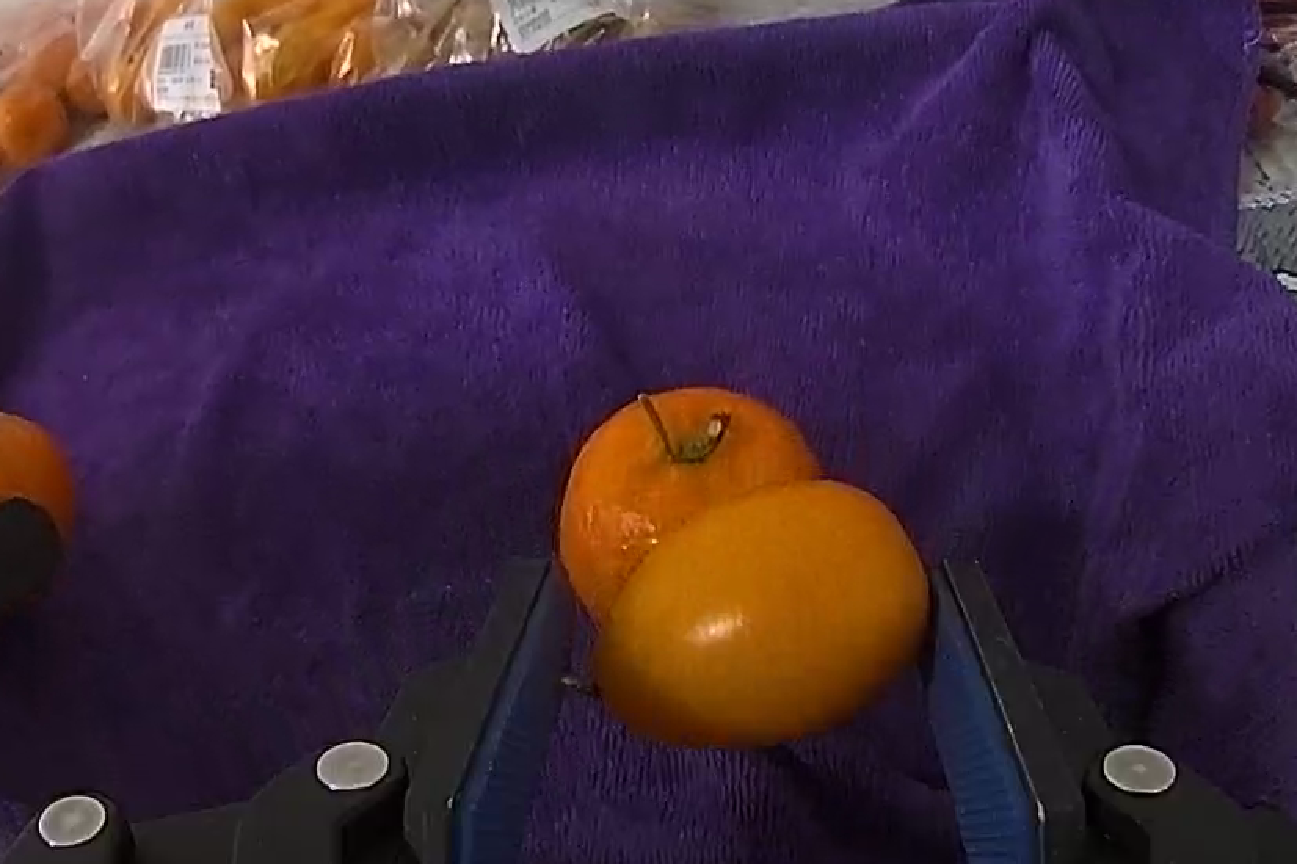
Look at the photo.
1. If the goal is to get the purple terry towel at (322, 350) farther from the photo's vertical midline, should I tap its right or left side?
right
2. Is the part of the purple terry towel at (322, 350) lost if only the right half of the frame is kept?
yes
